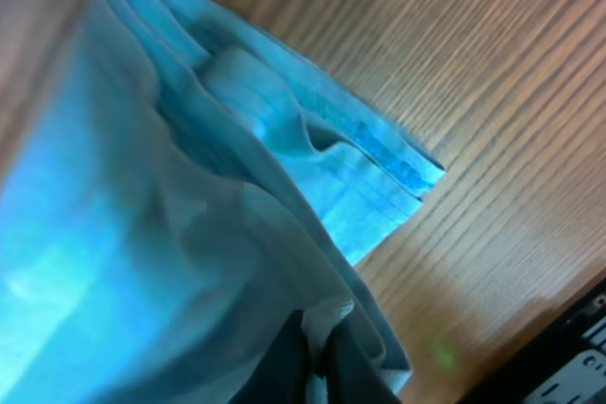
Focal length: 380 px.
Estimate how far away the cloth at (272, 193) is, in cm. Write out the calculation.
Physical size: about 17.7 cm
Edge pixels: (0, 193), (424, 193)
Size in the image = 424 - 0 = 424 px
Depth = focal length * physical size / size in the image = 380 * 17.7 / 424 = 15.9 cm
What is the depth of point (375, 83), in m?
0.158
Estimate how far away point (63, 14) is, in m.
0.121
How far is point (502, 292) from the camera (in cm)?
25.2
